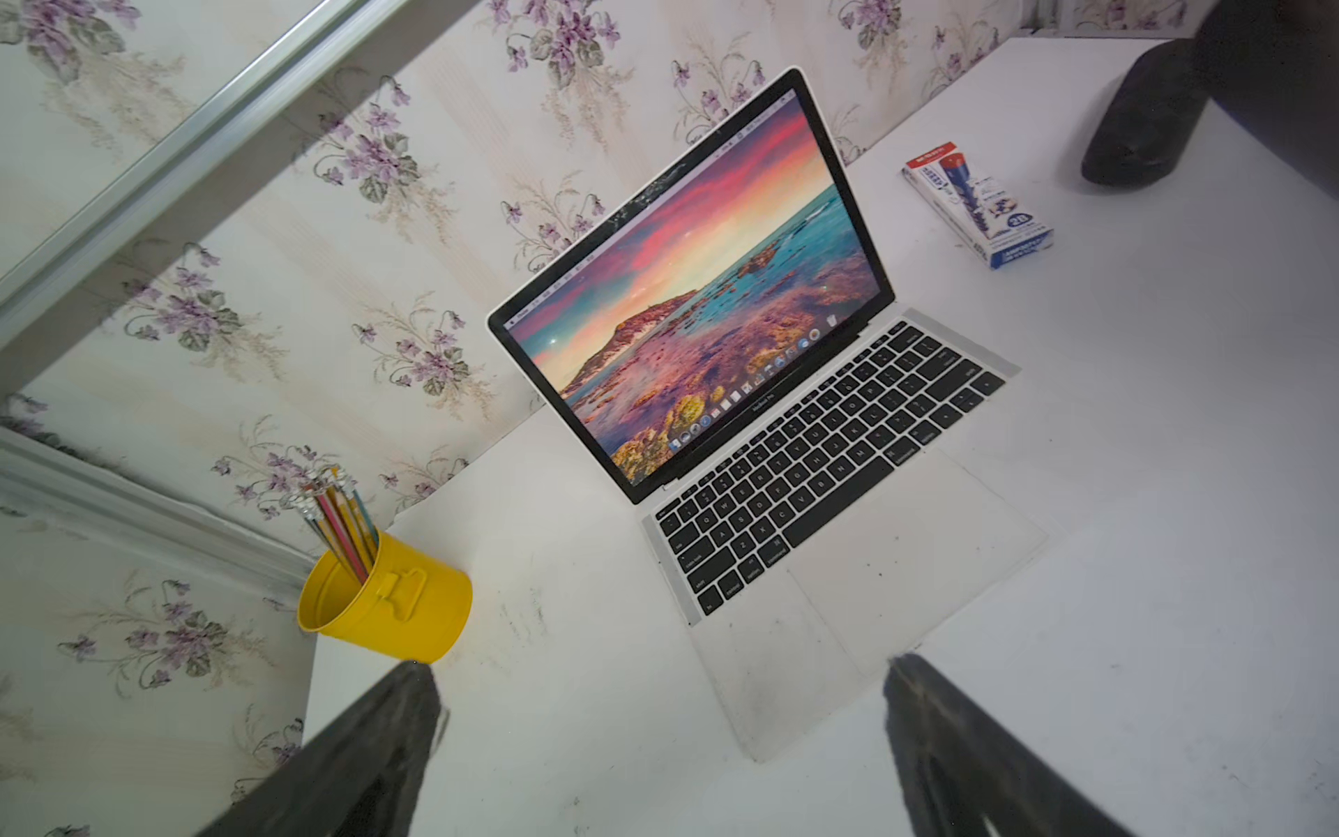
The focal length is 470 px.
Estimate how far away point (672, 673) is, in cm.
34.5
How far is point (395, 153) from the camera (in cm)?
45.8
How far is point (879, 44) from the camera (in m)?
0.570
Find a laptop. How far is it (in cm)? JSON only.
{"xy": [713, 338], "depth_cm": 40.1}
